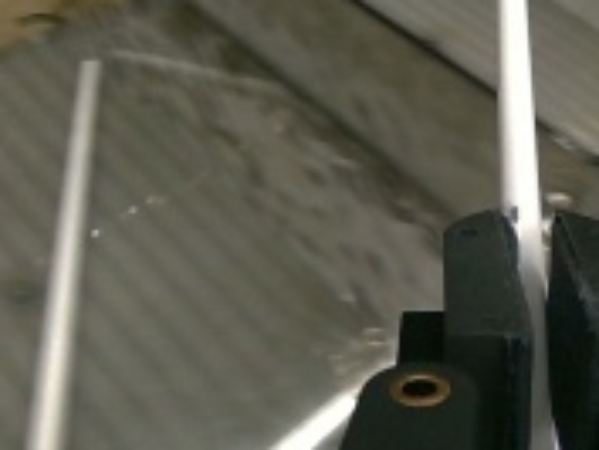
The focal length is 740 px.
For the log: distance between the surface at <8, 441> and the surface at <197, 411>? ~5.1 cm
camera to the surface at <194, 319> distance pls ~24.6 cm
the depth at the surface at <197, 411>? ~22.7 cm
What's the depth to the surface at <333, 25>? ~24.2 cm
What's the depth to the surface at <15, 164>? ~29.2 cm
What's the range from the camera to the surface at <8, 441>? ~22.7 cm
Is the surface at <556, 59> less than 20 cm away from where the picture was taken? No
